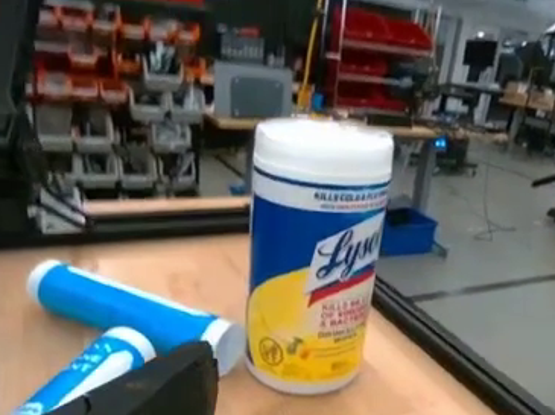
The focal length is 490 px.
| the canister from gripper fingertips (centimetres) | 24.8 |
